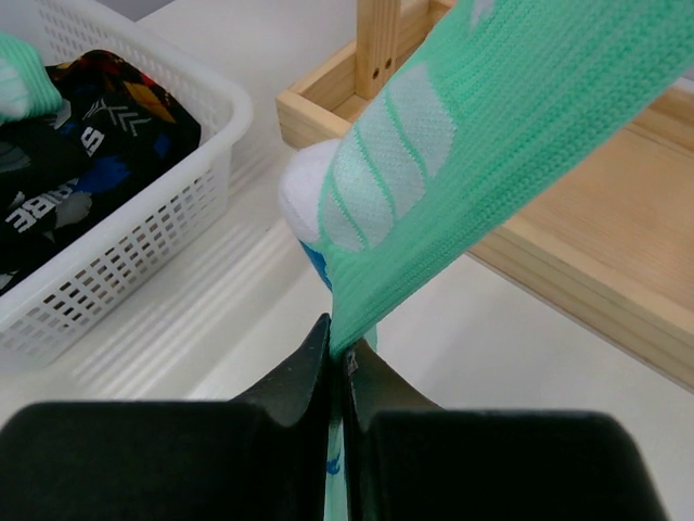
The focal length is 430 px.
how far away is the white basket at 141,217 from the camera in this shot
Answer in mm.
The white basket at 141,217 is at a depth of 240 mm.
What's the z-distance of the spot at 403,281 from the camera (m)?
Relative to the camera, the spot at 403,281 sits at a depth of 0.096 m.
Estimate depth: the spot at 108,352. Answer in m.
From the viewpoint of this photo, the spot at 108,352 is 0.305 m away.
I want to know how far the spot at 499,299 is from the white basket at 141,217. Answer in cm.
The spot at 499,299 and the white basket at 141,217 sit about 25.3 cm from each other.
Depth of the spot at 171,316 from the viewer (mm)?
The spot at 171,316 appears at a camera distance of 319 mm.
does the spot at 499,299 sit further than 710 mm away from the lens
No.
